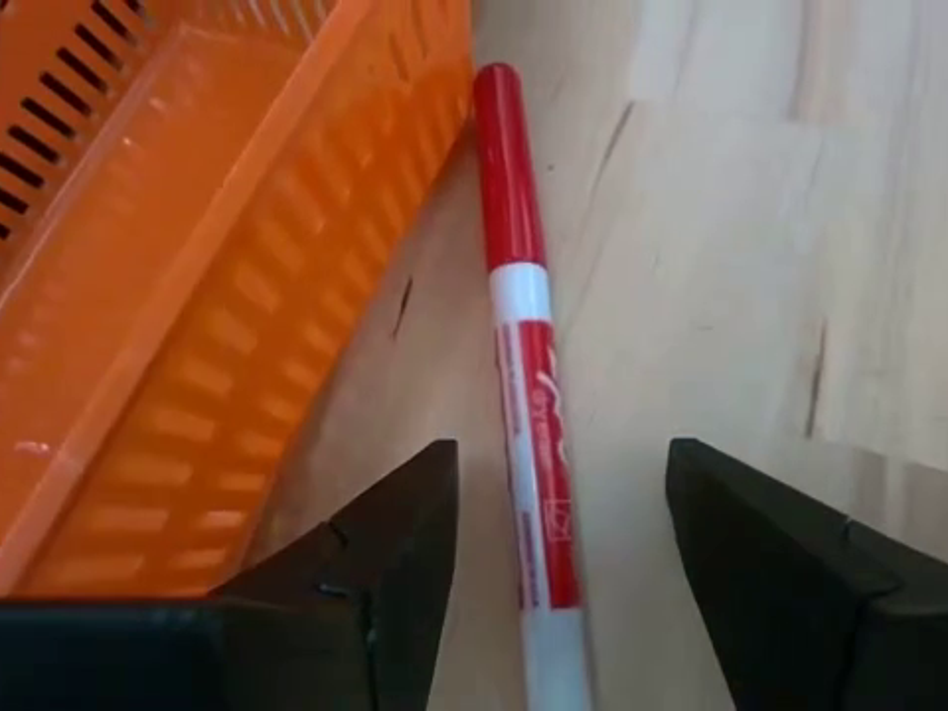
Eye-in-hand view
Find the gripper displacement, left-right and up-down in the camera view, that aligns it with the orange bin @ (x=133, y=259). Answer in inches. A rough figure will do. Return JSON. Use signs: + is right and up.
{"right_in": -4, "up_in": 1}
How far must the fingertips go to be at the red cap @ (x=510, y=196)? Answer in inches. A rough figure will do. Return JSON.
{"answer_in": 2}
Range to the red marker @ (x=557, y=682)? Answer in inches. A rough figure will do. Return JSON.
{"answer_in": 4}
would 3 inches of forward travel leave the gripper short of the orange bin @ (x=133, y=259)
Return JSON.
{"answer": false}
